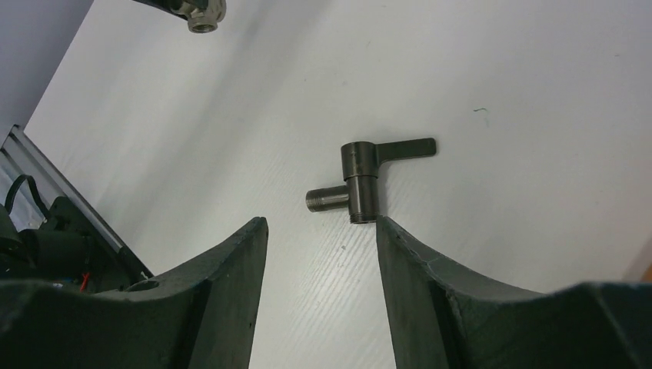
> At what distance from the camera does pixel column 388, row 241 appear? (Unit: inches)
4.7
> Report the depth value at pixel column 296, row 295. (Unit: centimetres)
29.7
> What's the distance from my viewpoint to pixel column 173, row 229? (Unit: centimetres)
36.9
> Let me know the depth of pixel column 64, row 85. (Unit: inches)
20.1
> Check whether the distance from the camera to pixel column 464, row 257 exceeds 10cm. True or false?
True
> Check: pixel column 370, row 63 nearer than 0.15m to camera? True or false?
False
